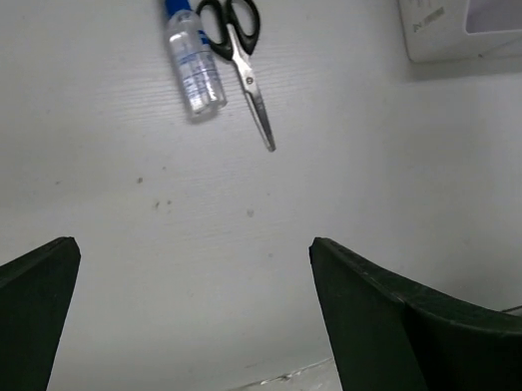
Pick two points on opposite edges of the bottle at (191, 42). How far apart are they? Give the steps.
Physical size ≈ 3.5 cm
Endpoints: (169, 49), (206, 38)
Apparent size = √((206 − 169)² + (49 − 38)²) = 39 px
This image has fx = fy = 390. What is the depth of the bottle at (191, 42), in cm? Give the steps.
Distance from the camera = focal length × physical size / apparent size = 390 × 3.5 / 39 = 35.0 cm
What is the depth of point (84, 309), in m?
0.336
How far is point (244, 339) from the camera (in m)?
0.368
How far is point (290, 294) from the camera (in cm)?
38.1
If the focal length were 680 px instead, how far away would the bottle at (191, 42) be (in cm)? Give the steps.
Distance from the camera = focal length × physical size / apparent size = 680 × 3.5 / 39 = 61.0 cm
